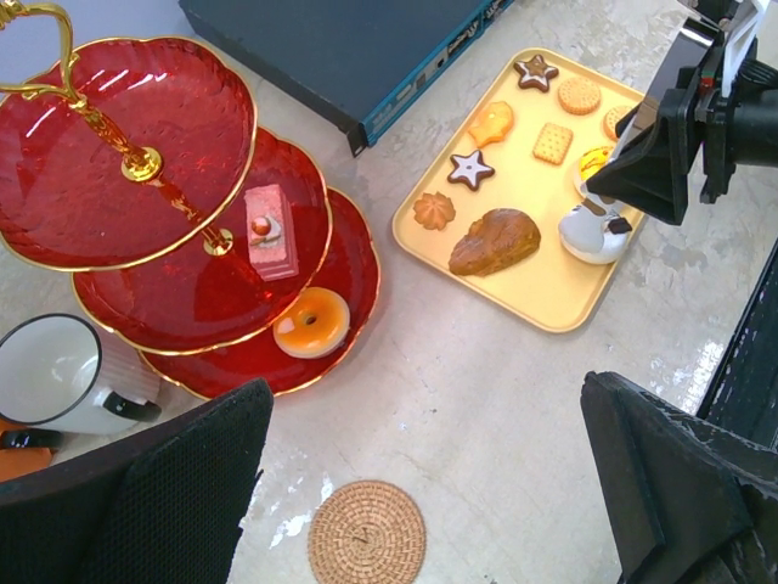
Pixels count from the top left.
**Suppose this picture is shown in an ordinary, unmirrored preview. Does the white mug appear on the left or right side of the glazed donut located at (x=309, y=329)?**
left

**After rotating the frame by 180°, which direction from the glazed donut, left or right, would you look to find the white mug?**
right

